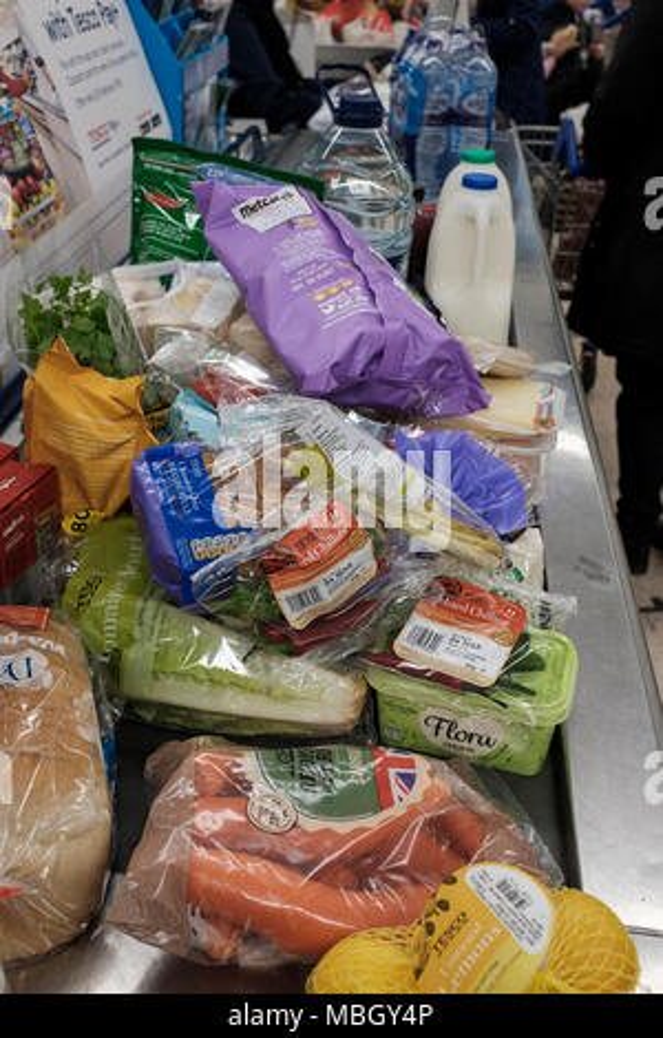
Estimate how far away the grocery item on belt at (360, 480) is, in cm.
89.0
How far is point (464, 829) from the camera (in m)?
0.744
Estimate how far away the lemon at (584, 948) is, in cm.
56.2
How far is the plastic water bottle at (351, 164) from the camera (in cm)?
165.7
